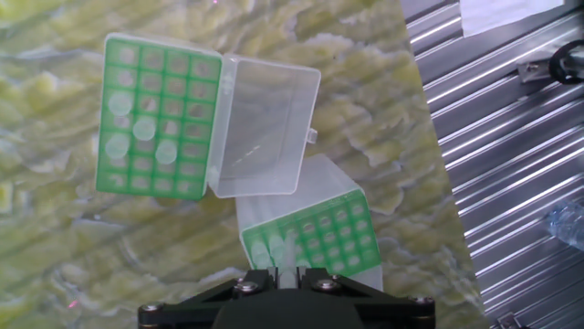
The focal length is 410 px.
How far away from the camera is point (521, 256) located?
2.110ft

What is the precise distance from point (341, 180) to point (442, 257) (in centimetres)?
27.8

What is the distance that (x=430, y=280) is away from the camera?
0.613 m

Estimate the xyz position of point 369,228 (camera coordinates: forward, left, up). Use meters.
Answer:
(0.398, -0.072, -0.065)

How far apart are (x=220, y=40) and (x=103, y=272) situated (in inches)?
12.04

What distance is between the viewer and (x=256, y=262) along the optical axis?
1.215ft

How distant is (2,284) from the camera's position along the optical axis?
0.472 meters

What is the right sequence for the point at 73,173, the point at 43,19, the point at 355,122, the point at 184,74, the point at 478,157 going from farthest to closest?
the point at 478,157 > the point at 355,122 > the point at 73,173 > the point at 43,19 > the point at 184,74

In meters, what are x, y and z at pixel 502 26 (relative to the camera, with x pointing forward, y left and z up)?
(0.506, -0.253, 0.164)

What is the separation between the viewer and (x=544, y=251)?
0.651 metres

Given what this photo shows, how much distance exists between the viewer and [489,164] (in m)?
0.572

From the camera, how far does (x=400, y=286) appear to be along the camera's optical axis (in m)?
0.605

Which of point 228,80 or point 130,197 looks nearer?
point 228,80

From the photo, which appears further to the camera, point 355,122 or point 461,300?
point 461,300

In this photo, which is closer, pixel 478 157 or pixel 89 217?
pixel 89 217

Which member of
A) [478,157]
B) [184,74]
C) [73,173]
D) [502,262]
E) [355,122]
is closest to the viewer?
[184,74]

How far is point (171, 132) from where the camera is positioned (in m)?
0.326

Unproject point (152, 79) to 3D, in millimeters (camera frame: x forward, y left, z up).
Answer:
(311, 106, 61)

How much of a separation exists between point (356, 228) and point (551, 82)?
1.191 ft

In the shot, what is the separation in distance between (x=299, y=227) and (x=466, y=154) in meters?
0.296

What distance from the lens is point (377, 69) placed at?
1.596 feet

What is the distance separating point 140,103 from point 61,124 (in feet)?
0.563

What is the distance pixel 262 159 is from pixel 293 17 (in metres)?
0.161
